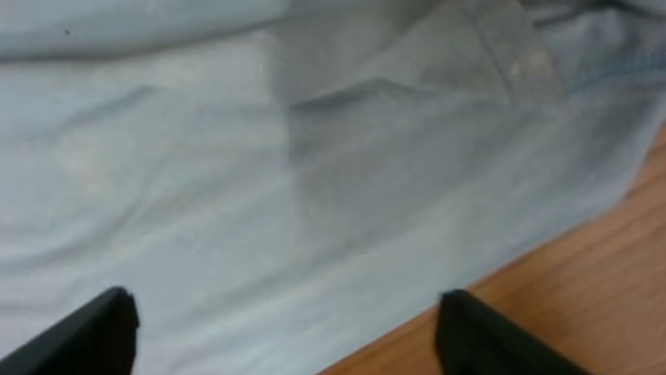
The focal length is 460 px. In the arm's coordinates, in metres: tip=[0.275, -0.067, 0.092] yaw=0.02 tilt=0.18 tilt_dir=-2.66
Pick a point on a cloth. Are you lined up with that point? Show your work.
Cloth: pixel (240, 106)
Spot straight below the gripper: (328, 112)
Offset right in the image ≈ -0.036 m
Offset up in the image ≈ 0.000 m
Image right, in the arm's axes = (cos(yaw), sin(yaw)) = (cos(0.02), sin(0.02)) = (1.000, 0.020)
Image up, in the arm's axes = (-sin(yaw), cos(yaw)) = (-0.020, 1.000)
Move = offset right · image right + offset up · image up = -0.036 · (1.000, 0.020) + 0.000 · (-0.020, 1.000) = (-0.036, -0.001) m
Goal = tip + move = (0.275, -0.067) + (-0.036, -0.001) = (0.239, -0.068) m
Length of the move = √((-0.036)² + (-0.001)²) = 0.036 m
Lined up (within 0.02 m)? 0.036 ≥ 0.02, so no
